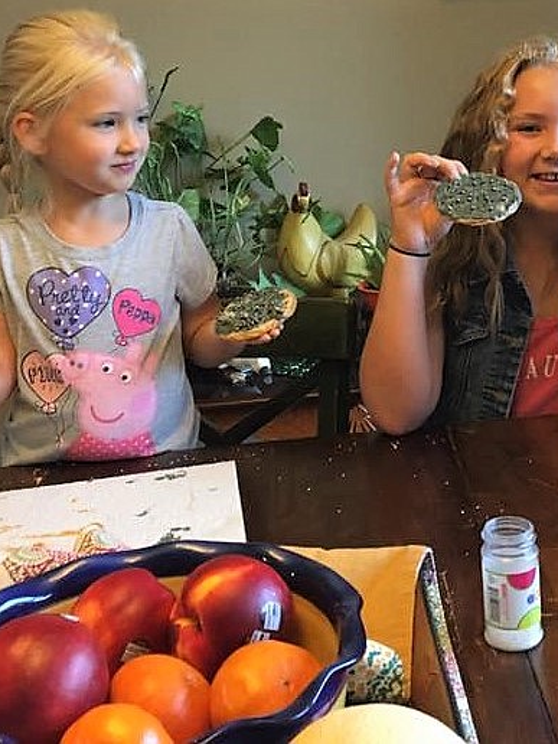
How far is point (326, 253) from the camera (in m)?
2.775
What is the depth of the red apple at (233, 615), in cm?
75.0
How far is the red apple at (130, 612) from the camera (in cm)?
77.2
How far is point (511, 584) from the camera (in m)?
0.974
